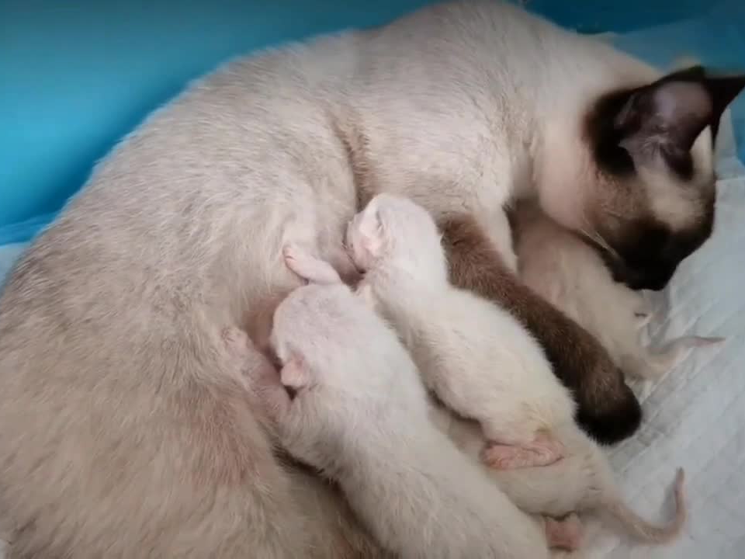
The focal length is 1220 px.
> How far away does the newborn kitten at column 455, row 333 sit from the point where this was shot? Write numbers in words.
Four hundred sixty-two millimetres
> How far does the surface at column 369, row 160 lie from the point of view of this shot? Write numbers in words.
Five hundred fourteen millimetres
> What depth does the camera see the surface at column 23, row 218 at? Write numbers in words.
Five hundred sixty-two millimetres
